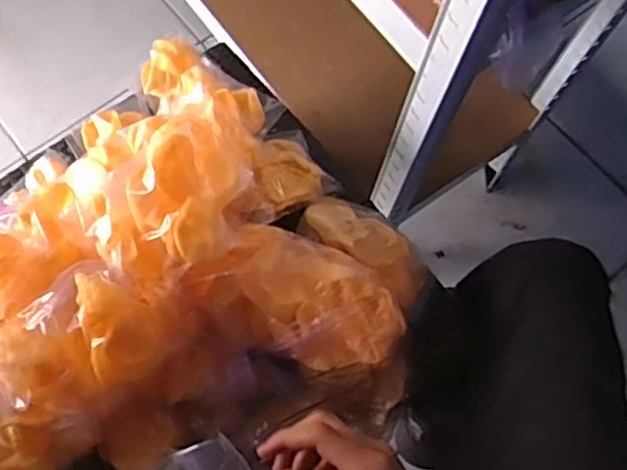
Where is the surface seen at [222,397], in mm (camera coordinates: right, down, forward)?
(-81, 145, 595)

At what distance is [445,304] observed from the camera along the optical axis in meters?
0.704

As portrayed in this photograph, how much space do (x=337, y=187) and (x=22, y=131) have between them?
2.579 ft

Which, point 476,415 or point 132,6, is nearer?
point 476,415

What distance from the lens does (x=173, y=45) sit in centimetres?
72.1

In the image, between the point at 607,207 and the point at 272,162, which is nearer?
the point at 272,162

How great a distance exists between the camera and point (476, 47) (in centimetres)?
58.1

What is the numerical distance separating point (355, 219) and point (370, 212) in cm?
2.0

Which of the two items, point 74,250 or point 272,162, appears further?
point 272,162

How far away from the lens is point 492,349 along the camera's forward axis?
2.129 feet

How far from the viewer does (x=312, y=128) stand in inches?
43.21

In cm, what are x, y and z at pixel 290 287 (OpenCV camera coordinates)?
(-2.1, 4.6, 59.2)

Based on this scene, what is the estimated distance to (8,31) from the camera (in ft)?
4.187

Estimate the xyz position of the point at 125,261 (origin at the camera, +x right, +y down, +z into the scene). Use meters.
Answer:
(-0.158, 0.022, 0.554)

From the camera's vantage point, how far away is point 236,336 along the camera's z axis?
1.985ft

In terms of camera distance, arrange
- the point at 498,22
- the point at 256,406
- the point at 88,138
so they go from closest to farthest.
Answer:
the point at 498,22, the point at 256,406, the point at 88,138

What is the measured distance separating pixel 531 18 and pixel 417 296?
0.264 meters

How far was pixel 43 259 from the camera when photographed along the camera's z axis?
55.7 cm

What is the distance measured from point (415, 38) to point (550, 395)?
334mm

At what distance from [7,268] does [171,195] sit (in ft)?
0.480

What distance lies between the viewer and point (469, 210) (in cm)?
124.2

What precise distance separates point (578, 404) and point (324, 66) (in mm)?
625

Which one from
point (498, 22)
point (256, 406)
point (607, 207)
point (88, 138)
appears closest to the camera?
point (498, 22)
